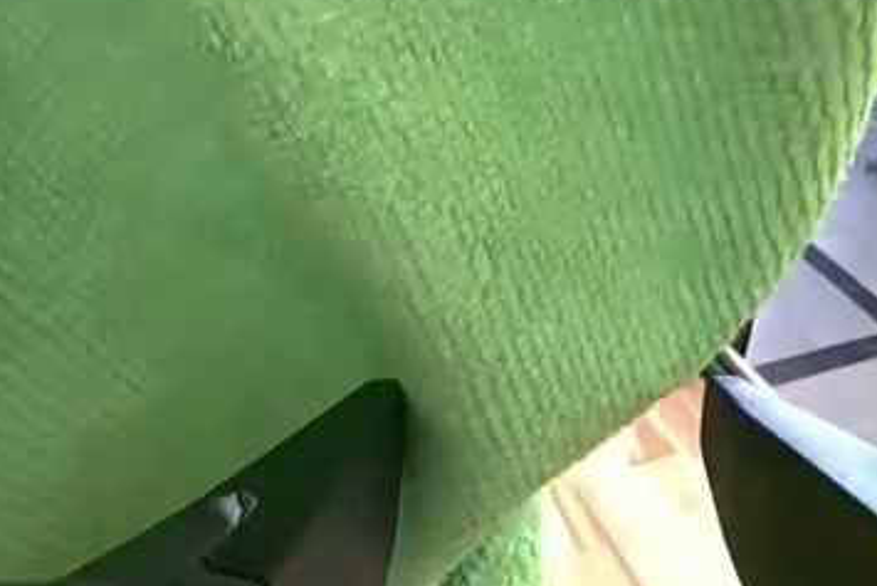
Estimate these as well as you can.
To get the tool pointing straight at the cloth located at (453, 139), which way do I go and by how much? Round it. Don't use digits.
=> Left two centimetres / up four centimetres
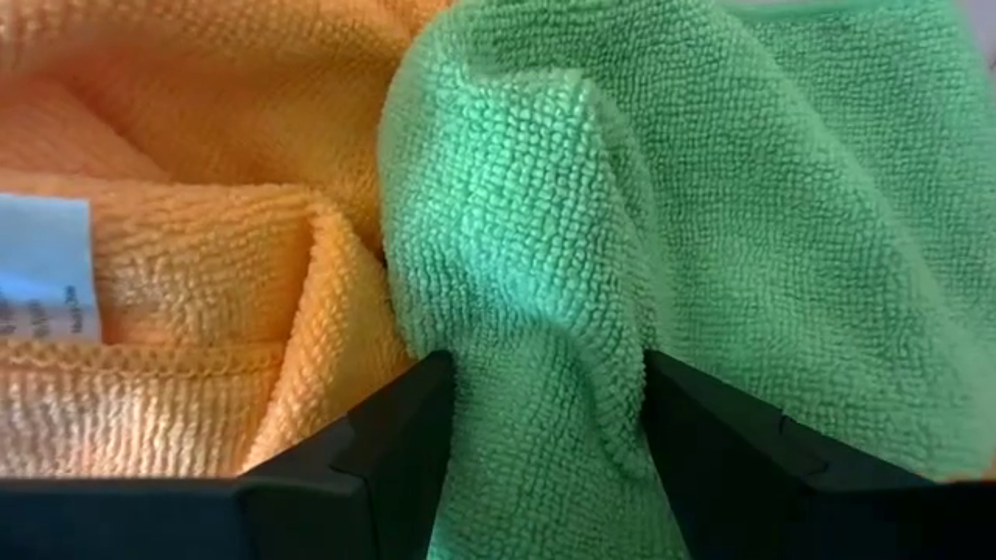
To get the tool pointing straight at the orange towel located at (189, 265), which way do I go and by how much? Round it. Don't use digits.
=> Left six centimetres / up three centimetres
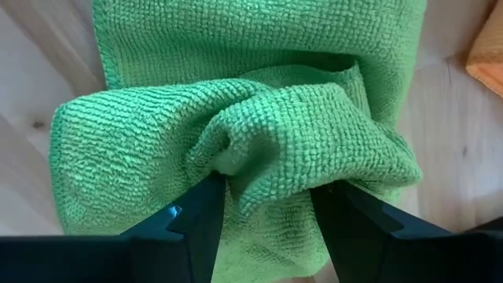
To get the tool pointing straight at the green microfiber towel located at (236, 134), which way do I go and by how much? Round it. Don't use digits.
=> Left one centimetre / up three centimetres
